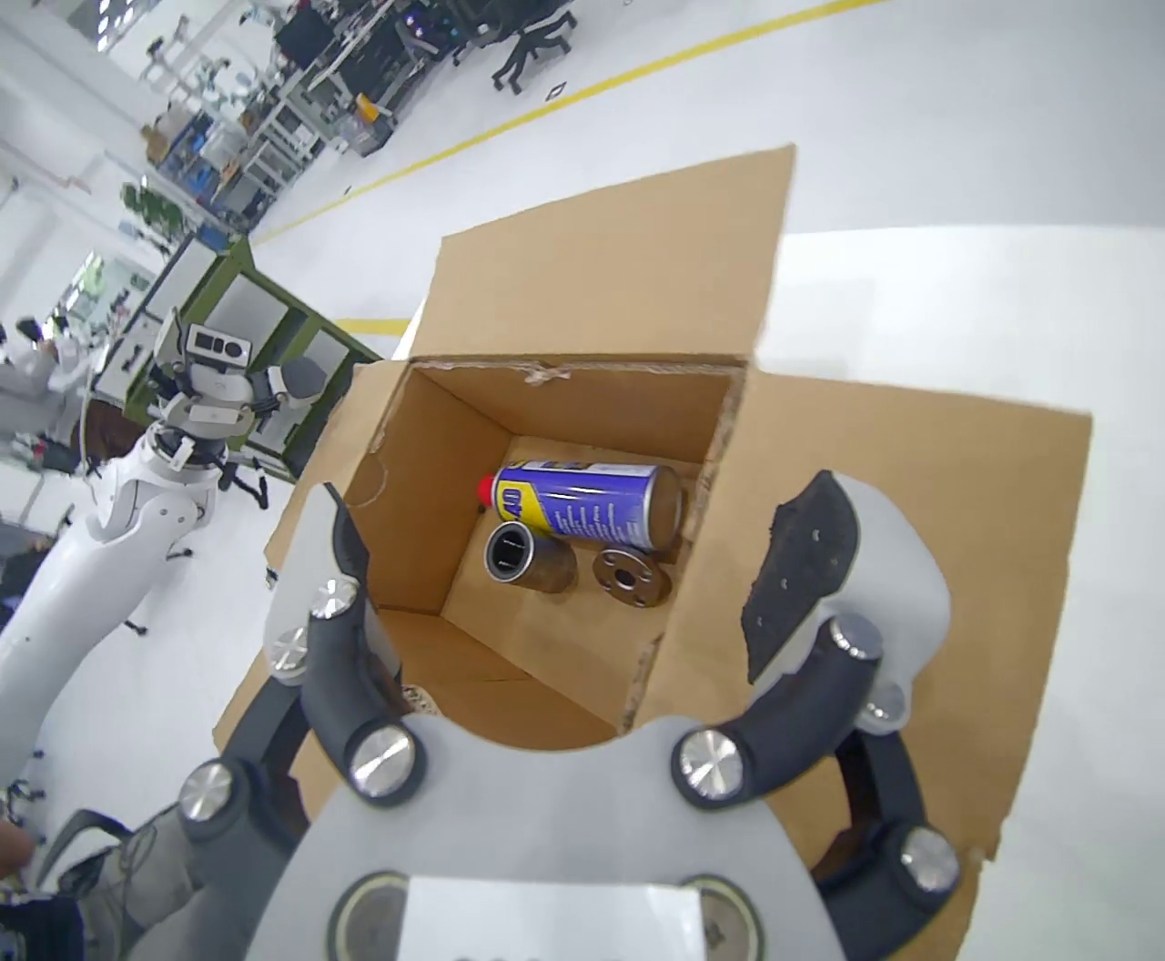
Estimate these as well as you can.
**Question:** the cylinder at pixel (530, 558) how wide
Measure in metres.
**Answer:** approximately 0.047 metres

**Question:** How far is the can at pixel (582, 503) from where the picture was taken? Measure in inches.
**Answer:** approximately 13.5 inches

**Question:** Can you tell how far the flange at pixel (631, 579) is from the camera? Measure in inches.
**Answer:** approximately 13.6 inches

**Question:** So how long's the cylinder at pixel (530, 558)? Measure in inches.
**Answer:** approximately 3.2 inches

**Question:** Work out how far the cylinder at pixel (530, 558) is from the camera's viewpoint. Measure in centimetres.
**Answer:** approximately 34.6 centimetres

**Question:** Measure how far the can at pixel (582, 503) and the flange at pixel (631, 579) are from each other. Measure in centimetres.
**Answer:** approximately 7.2 centimetres

